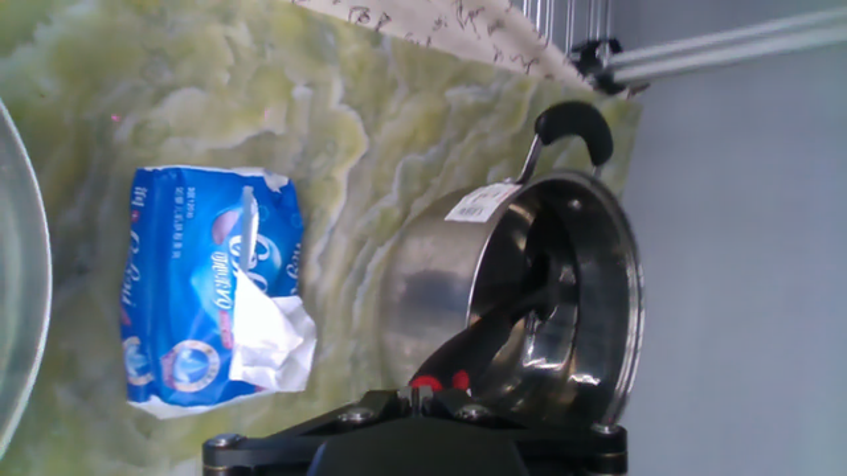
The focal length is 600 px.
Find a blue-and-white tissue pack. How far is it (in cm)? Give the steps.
Position in the image: (216, 321)
Edge pixels: (200, 169), (225, 403)
Size in pixels = √((225 - 200)² + (403 - 169)²) = 235 px
Physical size ≈ 14.1 cm
Distance from the camera = focal length × physical size / size in pixels = 600 × 14.1 / 235 = 36.0 cm
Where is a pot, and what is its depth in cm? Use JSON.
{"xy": [553, 376], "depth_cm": 56.2}
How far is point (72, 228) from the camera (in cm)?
33.8
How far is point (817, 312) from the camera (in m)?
0.703
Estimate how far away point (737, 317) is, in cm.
76.6
